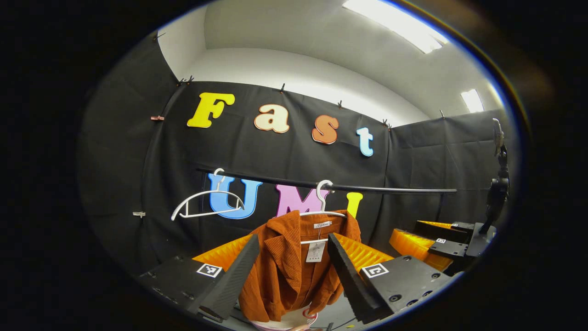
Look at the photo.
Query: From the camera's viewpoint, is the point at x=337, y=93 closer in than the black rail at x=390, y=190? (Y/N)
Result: N
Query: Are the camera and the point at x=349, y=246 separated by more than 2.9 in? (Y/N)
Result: Y
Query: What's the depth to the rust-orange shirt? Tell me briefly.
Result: Around 10.4 in.
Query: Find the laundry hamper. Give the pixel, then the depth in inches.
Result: I'd need a view that shows the laundry hamper, and this one doesn't.
